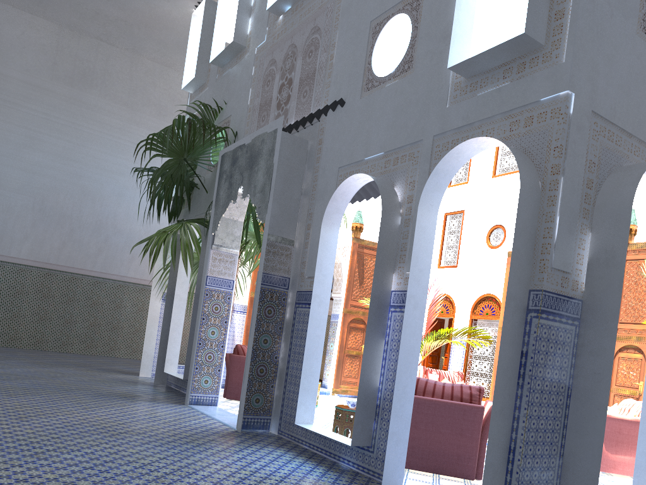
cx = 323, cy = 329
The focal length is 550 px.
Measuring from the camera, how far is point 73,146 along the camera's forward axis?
9.03 m

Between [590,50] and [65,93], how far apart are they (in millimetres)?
8743

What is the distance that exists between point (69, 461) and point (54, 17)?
8.58m

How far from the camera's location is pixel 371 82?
12.3 feet

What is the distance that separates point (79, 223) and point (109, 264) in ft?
2.63

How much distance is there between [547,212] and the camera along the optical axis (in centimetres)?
246

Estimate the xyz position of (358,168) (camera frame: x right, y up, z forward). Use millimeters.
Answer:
(237, 1094, 3746)

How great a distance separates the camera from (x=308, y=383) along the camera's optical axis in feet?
12.4

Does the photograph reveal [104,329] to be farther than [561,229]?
Yes

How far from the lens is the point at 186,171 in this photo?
19.6 ft

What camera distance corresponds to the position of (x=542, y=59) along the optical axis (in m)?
2.58

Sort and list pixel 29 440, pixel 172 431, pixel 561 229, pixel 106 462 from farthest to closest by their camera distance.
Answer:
pixel 172 431 → pixel 29 440 → pixel 106 462 → pixel 561 229

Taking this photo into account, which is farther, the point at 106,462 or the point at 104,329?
the point at 104,329

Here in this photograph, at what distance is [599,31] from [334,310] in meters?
6.54

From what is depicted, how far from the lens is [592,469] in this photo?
2.46m

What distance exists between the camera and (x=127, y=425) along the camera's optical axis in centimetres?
379

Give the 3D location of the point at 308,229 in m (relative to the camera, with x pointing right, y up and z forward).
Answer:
(-0.11, 0.76, 4.20)

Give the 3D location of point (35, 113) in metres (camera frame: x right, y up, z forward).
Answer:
(-4.54, 3.41, 8.71)

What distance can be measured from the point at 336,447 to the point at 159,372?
140 inches

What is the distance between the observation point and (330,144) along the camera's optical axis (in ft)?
13.4

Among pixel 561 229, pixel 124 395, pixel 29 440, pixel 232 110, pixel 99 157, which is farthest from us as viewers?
pixel 99 157

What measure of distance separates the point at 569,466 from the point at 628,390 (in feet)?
15.5

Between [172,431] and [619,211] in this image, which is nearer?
[619,211]
